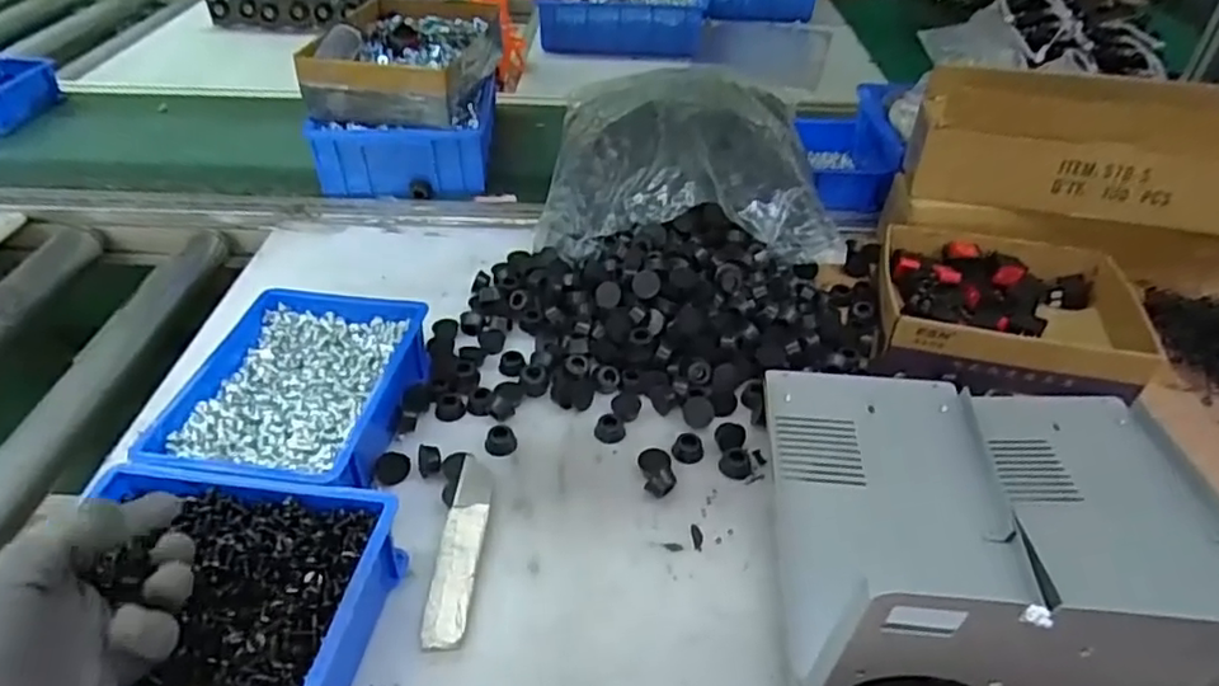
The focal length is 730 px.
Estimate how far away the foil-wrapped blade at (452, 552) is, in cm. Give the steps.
Endpoints: (479, 461), (438, 650)
Real span ~ 13.1 cm
Span in the image = sqrt((479 - 438)**2 + (650 - 461)**2) = 193 px
Distance from the camera = focal length * real span / span in the image = 730 * 13.1 / 193 = 49.5 cm
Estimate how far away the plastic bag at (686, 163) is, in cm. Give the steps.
Endpoints: (534, 231), (844, 241)
Real span ~ 33.9 cm
Span in the image = sqrt((844 - 534)**2 + (241 - 231)**2) = 310 px
Distance from the camera = focal length * real span / span in the image = 730 * 33.9 / 310 = 79.8 cm
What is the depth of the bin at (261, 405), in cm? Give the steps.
Endpoints: (129, 458), (427, 307)
Real span ~ 26.0 cm
Span in the image = sqrt((427 - 129)**2 + (458 - 307)**2) = 334 px
Distance from the camera = focal length * real span / span in the image = 730 * 26.0 / 334 = 56.8 cm
